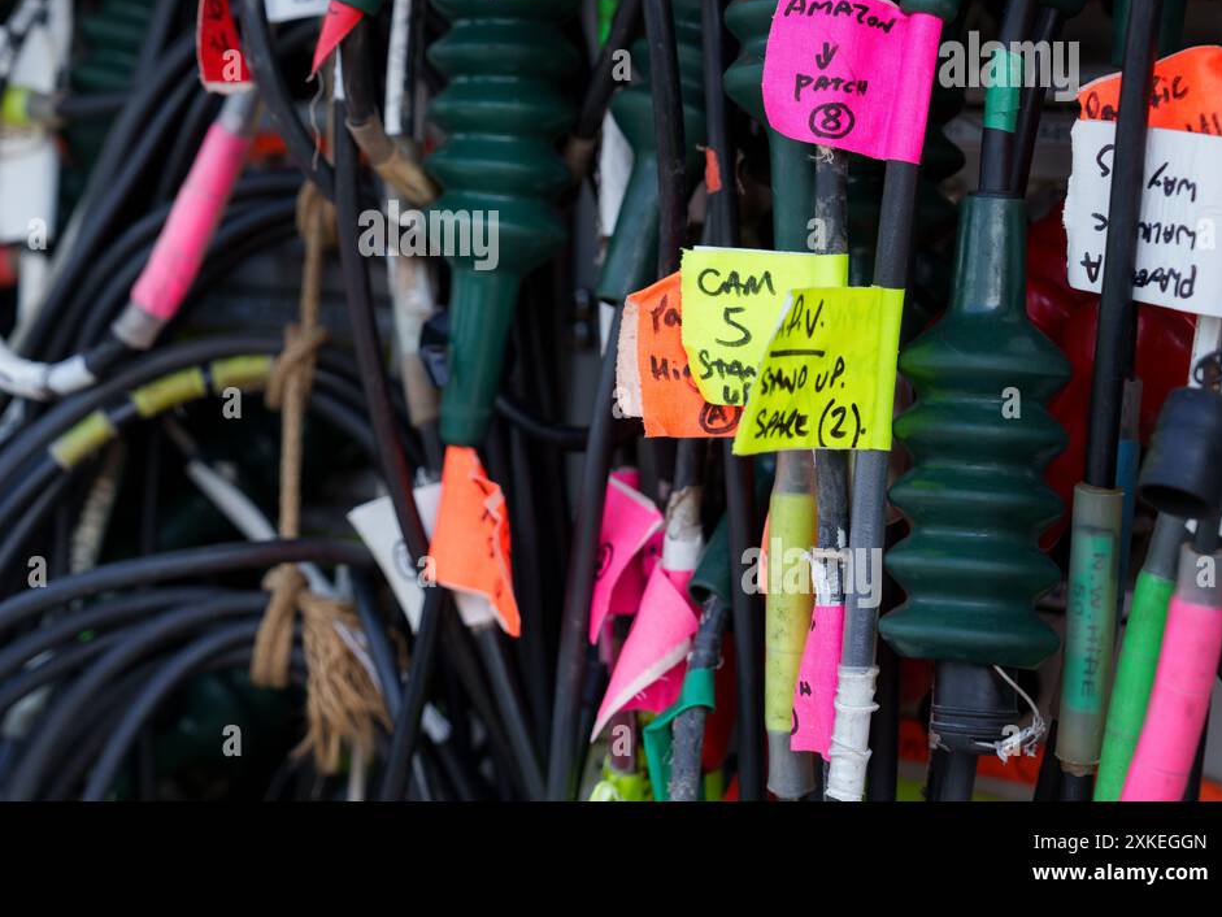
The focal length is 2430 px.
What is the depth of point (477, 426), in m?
0.775
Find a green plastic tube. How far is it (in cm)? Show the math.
Location: (1139, 657)
Edge pixels: (1105, 799), (1170, 518)
Size in pixels = √((1170 - 1105)² + (799 - 518)²) = 288 px
True size ≈ 7.6 cm
Distance from the camera = focal length · true size / size in pixels = 2430 · 7.6 / 288 = 64.1 cm
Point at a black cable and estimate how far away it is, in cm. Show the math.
Location: (581, 591)
Edge pixels: (557, 798), (612, 327)
Size in pixels = √((612 - 557)² + (798 - 327)²) = 474 px
True size ≈ 14.5 cm
Distance from the camera = focal length · true size / size in pixels = 2430 · 14.5 / 474 = 74.3 cm
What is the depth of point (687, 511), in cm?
71.9
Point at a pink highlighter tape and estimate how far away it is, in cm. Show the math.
Location: (1182, 685)
Edge pixels: (1152, 799), (1216, 552)
Size in pixels = √((1216 - 1152)² + (799 - 552)²) = 255 px
True size ≈ 6.6 cm
Distance from the camera = focal length · true size / size in pixels = 2430 · 6.6 / 255 = 62.9 cm
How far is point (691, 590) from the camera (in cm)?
72.1
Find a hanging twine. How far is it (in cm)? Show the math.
Location: (287, 585)
Edge pixels: (303, 190), (327, 772)
Size in pixels = √((327 - 303)² + (772 - 190)²) = 582 px
True size ≈ 20.2 cm
Distance from the camera = focal length · true size / size in pixels = 2430 · 20.2 / 582 = 84.3 cm
